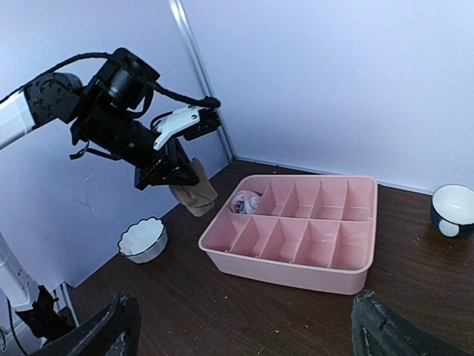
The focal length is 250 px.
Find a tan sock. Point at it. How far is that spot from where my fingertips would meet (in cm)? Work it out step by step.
Where the fingertips would meet: at (244, 310), depth: about 9.2 cm
Tan sock: at (198, 198), depth: about 41.2 cm
Ahead = object depth - fingertip depth = 41.2 - 9.2 = 32.0 cm
Right of the fingertips: about -7.2 cm
Down from the fingertips: about -1.8 cm
Total distance = sqrt(ahead^2 + right^2 + down^2) = sqrt(32.0^2 + (-7.2)^2 + (-1.8)^2) = 32.8 cm
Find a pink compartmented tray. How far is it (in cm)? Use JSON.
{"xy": [308, 236], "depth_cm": 44.0}
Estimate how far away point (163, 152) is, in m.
0.328
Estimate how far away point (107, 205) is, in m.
0.658
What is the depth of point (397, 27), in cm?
36.3
